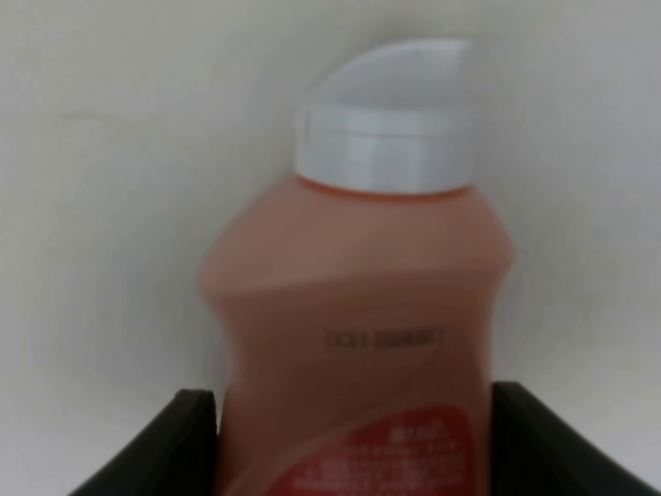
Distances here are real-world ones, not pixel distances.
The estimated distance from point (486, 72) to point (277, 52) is 3.7 centimeters.
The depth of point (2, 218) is 11.5 centimeters.
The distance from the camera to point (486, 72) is 11.1 centimeters.
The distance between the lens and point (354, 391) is 9.9 centimeters.
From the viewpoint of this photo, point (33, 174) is 11.2 centimeters away.
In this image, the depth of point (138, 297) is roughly 12.2 centimeters.
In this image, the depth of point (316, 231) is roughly 10.3 centimeters.
